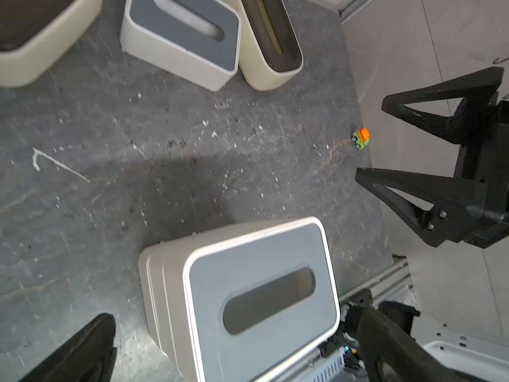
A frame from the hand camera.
grip width for the grey lid at (228, 273): 11 centimetres.
camera depth of the grey lid at (228, 273): 23 centimetres.
